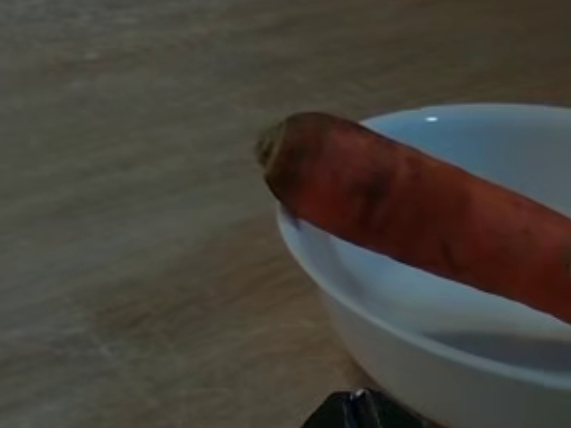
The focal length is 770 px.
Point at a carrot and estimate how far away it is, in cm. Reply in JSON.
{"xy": [366, 188], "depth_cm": 19.6}
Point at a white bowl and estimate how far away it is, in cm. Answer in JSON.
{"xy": [492, 368], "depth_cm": 16.4}
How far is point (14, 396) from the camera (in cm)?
21.8
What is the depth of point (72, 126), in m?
0.377
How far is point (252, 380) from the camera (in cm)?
22.6
